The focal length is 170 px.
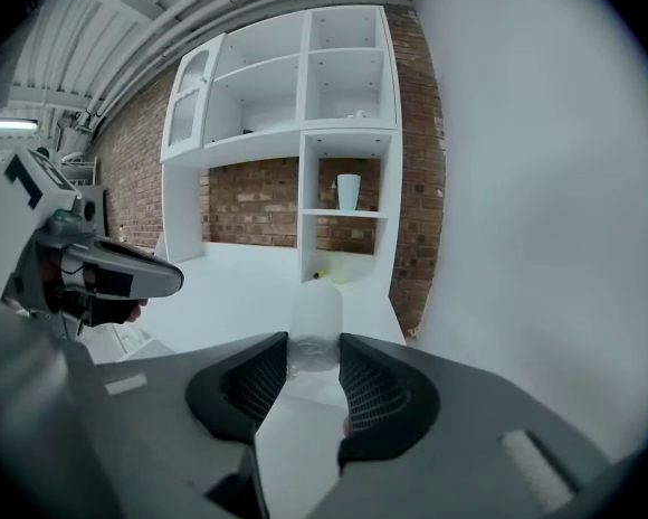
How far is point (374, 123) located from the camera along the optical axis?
39.8cm

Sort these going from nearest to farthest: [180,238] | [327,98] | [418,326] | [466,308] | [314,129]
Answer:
[314,129], [466,308], [327,98], [180,238], [418,326]

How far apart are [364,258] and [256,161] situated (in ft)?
2.459

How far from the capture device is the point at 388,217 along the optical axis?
18.47 inches

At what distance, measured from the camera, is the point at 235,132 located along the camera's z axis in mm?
639

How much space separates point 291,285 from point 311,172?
1.311ft

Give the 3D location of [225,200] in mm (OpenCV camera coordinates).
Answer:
(-578, -344, 869)

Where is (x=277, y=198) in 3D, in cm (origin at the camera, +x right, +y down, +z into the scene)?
(-23.8, -31.4, 82.1)

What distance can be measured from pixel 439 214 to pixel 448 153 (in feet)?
0.970

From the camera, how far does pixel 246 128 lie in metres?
0.671

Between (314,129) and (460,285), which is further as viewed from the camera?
(460,285)

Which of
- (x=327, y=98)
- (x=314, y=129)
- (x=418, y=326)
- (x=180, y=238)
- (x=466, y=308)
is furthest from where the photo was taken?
(x=418, y=326)

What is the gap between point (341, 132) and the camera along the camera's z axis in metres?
0.422

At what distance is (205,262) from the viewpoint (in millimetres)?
767

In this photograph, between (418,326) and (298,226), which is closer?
(298,226)

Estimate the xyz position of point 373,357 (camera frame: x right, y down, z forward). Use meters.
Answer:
(0.023, 0.044, 0.070)

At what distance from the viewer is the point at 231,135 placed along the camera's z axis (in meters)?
0.626

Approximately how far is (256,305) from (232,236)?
2.150ft

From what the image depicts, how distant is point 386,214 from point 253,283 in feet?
1.629

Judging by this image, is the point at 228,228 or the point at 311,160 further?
the point at 228,228

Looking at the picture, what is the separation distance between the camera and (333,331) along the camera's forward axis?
104mm

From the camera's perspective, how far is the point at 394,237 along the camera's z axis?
1.564 ft

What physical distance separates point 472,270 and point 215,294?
892 mm
